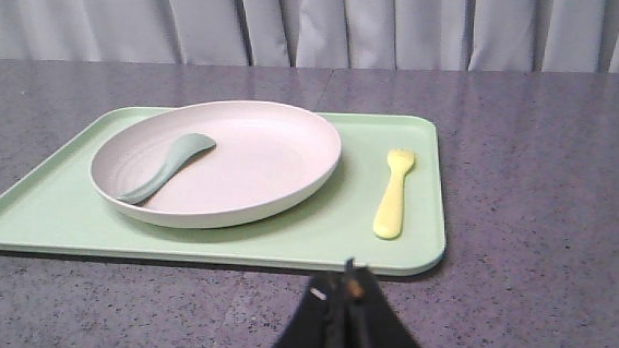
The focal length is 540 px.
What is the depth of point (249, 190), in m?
0.48
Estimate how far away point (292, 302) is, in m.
0.36
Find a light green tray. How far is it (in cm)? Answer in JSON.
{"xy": [52, 212], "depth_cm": 46.3}
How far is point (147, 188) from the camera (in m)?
0.48
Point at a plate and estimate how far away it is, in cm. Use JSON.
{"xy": [275, 153], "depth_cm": 54.7}
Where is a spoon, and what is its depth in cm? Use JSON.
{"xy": [190, 144], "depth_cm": 53.5}
